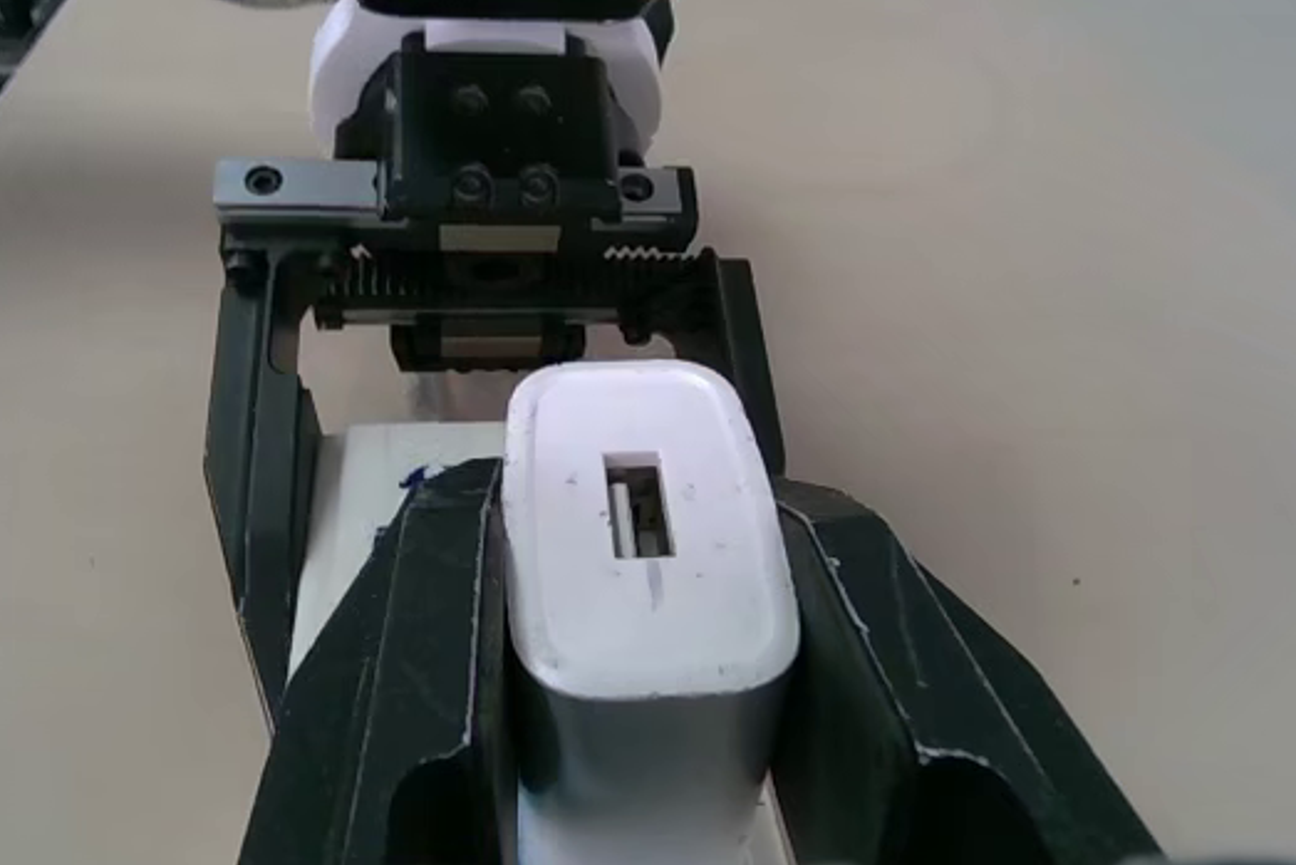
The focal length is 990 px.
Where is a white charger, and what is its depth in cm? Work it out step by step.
Location: (652, 620)
Edges: (520, 657), (797, 642)
Size in the image = √((797 − 520)² + (657 − 642)²) = 277 px
Actual size ≈ 2.0 cm
Depth = focal length × actual size / size in the image = 990 × 2.0 / 277 = 7.1 cm
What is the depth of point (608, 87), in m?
0.16
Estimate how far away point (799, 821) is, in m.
0.07
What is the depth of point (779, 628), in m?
0.07
